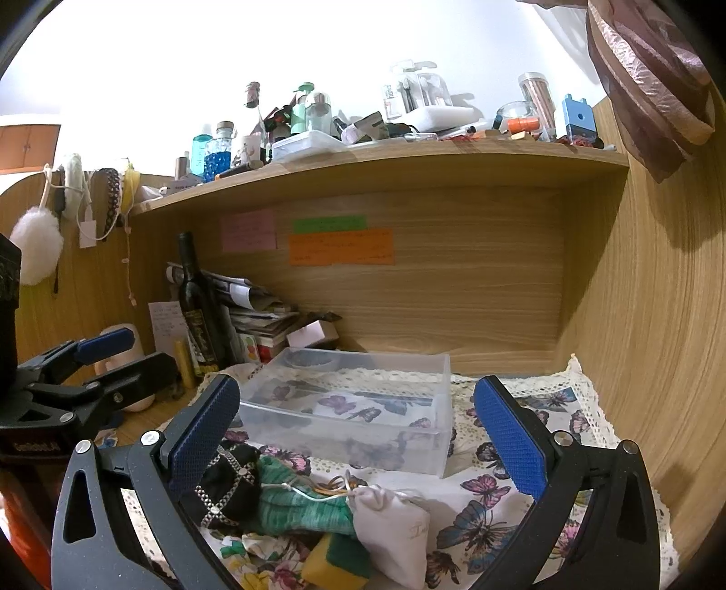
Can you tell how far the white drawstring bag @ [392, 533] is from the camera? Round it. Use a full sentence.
The camera is separated from the white drawstring bag @ [392, 533] by 15 centimetres.
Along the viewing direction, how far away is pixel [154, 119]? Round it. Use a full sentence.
Pixel [154, 119] has a depth from the camera of 59 centimetres.
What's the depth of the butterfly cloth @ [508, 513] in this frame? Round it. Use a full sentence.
The depth at the butterfly cloth @ [508, 513] is 18 centimetres.
